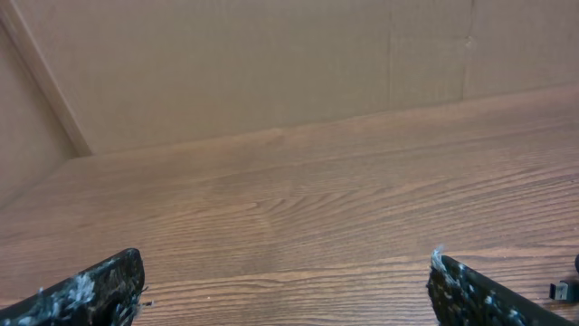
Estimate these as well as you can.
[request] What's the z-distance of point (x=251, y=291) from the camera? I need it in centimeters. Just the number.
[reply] 28.8
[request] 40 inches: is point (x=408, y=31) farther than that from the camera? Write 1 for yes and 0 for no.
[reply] 0
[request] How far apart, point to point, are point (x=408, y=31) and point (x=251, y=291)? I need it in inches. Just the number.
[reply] 20.0
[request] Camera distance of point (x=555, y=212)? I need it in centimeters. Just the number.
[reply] 30.7
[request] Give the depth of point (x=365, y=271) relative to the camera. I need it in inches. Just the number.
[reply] 11.3
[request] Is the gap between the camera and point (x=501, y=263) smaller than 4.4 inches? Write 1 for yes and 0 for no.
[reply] 0
